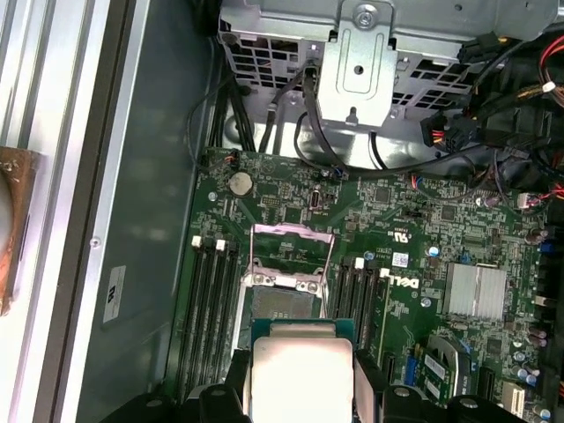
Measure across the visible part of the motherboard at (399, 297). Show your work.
Physical size: about 30.2 cm
Edges: (182, 269), (534, 315)
Apparent size = sqrt((534 - 182)^2 + (315 - 269)^2) = 355 px
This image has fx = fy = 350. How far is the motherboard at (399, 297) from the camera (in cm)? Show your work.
Distance from the camera = focal length * physical size / apparent size = 350 * 30.2 / 355 = 29.8 cm
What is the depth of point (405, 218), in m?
0.30
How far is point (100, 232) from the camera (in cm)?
15.7
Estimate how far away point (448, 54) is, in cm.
22.7
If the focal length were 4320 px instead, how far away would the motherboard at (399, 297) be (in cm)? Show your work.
Distance from the camera = focal length * physical size / apparent size = 4320 * 30.2 / 355 = 367.5 cm
